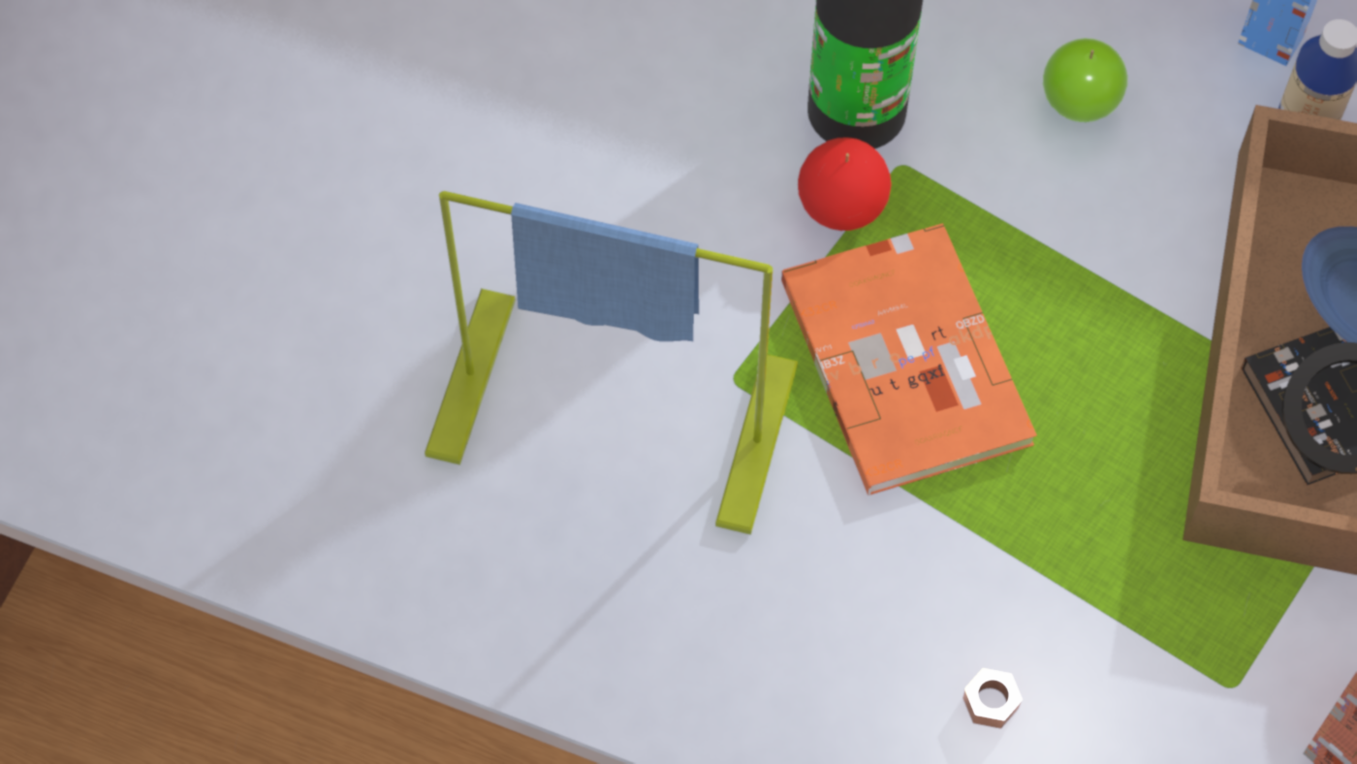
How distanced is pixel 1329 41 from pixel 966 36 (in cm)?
32.6

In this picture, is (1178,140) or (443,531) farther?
(1178,140)

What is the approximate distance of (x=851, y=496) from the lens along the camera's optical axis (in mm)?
2065

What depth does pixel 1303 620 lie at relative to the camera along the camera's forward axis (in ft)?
6.61

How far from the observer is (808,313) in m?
2.12

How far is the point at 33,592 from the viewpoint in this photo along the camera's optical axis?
2.82 meters

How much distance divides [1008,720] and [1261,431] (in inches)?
13.19

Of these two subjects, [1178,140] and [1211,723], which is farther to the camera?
[1178,140]

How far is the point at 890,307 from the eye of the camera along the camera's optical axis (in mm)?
2125

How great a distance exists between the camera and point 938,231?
216.0 cm

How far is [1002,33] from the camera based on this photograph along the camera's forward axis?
227.8 centimetres

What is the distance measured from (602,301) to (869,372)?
0.934 ft

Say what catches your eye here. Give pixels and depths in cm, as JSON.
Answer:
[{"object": "book", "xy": [907, 359], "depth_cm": 210.3}, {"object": "bottle", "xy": [1324, 73], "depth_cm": 214.1}]

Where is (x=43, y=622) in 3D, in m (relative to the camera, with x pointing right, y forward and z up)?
(-0.703, 2.804, -0.266)

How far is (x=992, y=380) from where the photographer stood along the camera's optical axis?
2.09m

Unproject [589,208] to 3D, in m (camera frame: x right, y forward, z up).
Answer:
(-0.077, 2.192, 0.150)

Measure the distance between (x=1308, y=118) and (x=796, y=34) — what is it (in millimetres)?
456
